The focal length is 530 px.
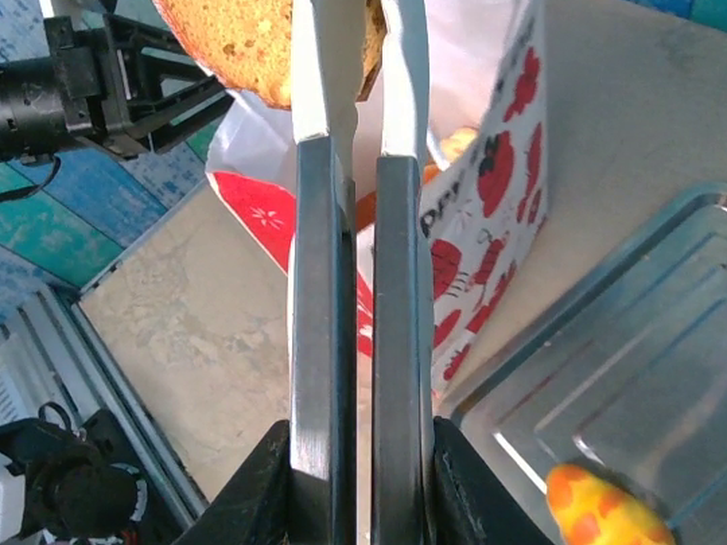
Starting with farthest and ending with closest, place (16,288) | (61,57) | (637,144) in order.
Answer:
1. (16,288)
2. (637,144)
3. (61,57)

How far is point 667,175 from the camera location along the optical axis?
1.644 feet

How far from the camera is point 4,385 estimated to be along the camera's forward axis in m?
0.620

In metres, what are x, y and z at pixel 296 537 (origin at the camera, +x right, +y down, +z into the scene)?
(-0.010, 0.039, 0.077)

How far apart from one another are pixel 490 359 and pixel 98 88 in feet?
1.190

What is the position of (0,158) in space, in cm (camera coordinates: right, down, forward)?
(-21.8, -6.9, 31.0)

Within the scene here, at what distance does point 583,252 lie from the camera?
0.491 m

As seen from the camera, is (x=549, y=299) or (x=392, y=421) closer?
(x=392, y=421)

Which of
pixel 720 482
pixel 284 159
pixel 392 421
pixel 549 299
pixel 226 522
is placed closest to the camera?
pixel 226 522

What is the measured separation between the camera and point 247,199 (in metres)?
0.306

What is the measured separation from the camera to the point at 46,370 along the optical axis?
613mm

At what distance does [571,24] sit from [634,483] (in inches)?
19.89

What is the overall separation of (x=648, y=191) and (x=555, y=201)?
0.084 metres

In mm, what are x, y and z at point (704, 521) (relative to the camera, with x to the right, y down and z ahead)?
(242, 177, 376)

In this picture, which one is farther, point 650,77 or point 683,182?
point 650,77

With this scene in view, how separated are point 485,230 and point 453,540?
1.000ft

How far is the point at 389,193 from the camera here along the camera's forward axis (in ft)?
0.316

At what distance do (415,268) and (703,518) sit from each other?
41.0 cm

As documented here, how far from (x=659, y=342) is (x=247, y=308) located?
0.394 m

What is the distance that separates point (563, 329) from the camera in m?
0.464

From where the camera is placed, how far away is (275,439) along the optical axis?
83 millimetres

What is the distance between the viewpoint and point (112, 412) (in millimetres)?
561

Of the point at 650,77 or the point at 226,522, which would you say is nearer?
the point at 226,522
